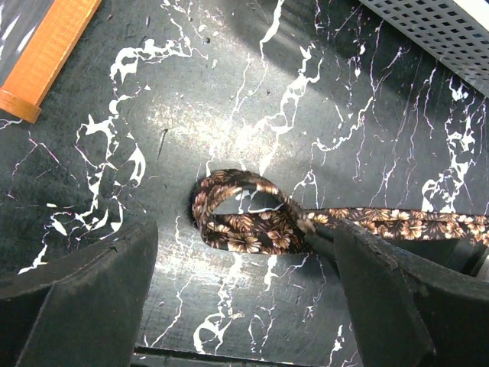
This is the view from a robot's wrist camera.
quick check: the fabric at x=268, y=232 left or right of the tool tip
Right.

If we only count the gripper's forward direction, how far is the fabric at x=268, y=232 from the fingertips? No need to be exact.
~7 centimetres.

